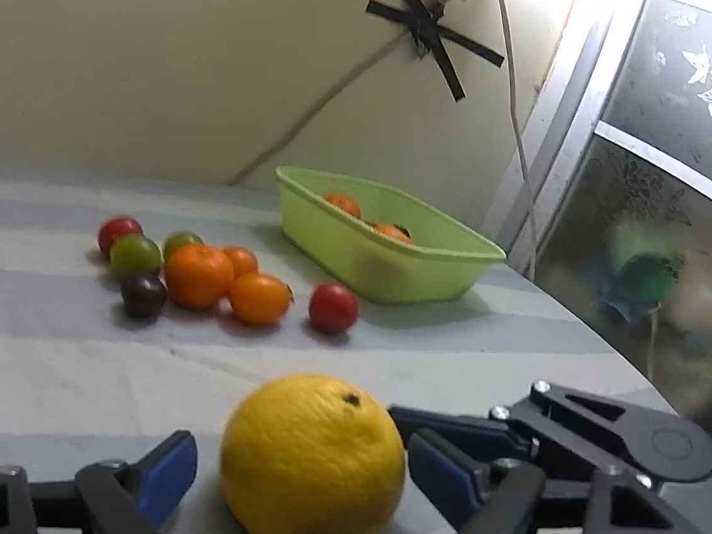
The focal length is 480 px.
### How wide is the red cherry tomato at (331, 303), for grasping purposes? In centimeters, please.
3.0 centimeters

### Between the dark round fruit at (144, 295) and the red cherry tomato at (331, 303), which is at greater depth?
The red cherry tomato

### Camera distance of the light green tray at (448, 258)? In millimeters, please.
333 millimeters

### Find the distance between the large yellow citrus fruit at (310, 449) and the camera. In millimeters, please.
135 millimeters

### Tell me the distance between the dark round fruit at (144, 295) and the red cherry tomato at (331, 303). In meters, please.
0.107 meters

